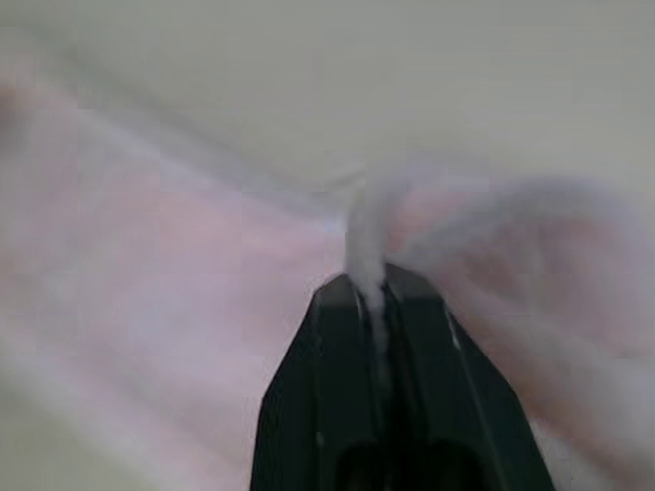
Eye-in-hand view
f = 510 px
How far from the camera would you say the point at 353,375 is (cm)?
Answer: Roughly 6.3 cm.
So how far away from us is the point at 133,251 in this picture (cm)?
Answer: About 19.4 cm from the camera.
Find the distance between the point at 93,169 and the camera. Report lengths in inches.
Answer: It's about 8.7 in away.
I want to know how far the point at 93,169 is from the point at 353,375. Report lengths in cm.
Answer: Just about 19.6 cm.
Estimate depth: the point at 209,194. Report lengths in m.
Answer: It's roughly 0.203 m from the lens.
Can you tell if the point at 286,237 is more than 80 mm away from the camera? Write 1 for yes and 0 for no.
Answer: 1
